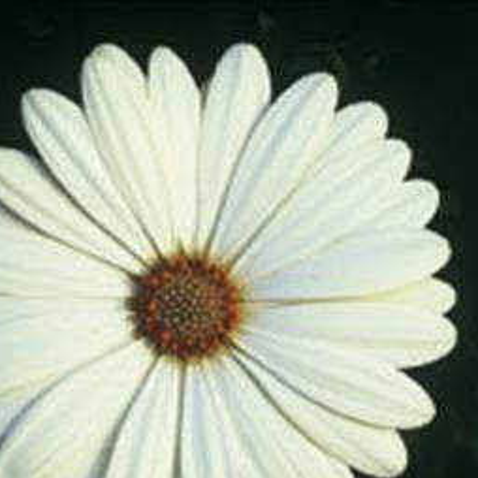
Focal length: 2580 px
So how far away from us is the flower center disc in this picture? [inches] Number only. 12.2
Please tell me the depth of pixel (452, 2) as seen from the camera. [inches] Number only. 14.0
Estimate how far from the lens the white daisy flower seen at (187, 313) is. [inches] Number only. 12.2
Can you tell how far pixel (416, 311) is from the camera? [inches] Number only. 12.0
In three-dimensional space, how far apart are the white daisy flower seen at (187, 313) and pixel (416, 311)? [inches] Number only. 1.1
Estimate the distance between the camera and pixel (369, 330). [inches] Number only. 12.0
